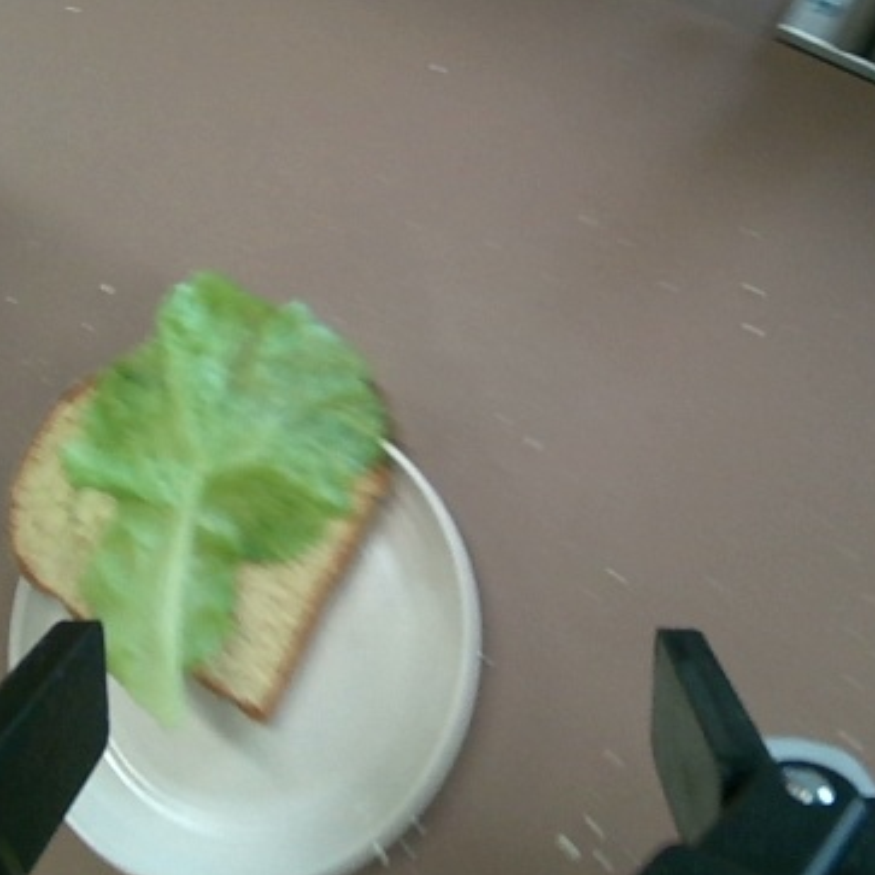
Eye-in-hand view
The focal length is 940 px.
The straight-line distance between the gripper tips and the bread at (304, 579) is 236 mm.
Aligning the TCP with the lettuce at (215, 451) requires a shift to the left.
To line up on the plate at (398, 693), the camera view shows the gripper should go down.
